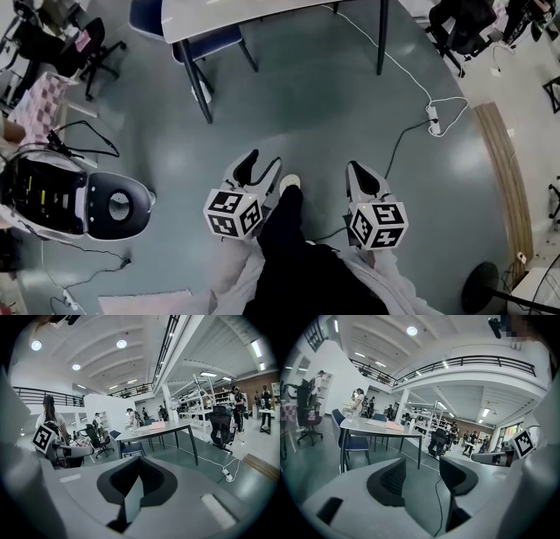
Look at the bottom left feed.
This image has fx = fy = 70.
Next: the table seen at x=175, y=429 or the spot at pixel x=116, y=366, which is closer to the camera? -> the table seen at x=175, y=429
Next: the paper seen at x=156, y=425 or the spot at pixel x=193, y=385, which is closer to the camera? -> the paper seen at x=156, y=425
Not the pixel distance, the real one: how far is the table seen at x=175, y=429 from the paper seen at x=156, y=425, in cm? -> approx. 28.5 centimeters
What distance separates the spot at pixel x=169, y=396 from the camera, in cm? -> approx. 293.2 centimeters
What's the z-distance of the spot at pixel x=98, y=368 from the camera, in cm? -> approx. 433.0 centimeters
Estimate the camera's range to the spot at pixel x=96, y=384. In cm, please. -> approx. 637.6 centimeters
